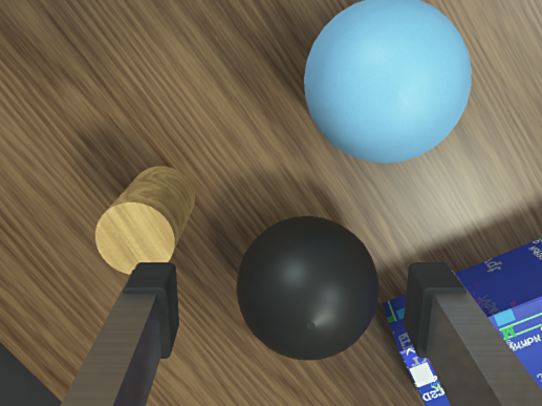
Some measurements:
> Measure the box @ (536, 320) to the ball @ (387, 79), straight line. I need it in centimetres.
13.7
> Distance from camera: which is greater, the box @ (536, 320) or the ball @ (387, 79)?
box
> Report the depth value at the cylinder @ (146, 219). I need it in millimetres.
213
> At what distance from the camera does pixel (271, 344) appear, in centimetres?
22.9
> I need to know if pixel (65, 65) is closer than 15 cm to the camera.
no
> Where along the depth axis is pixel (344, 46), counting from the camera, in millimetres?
189
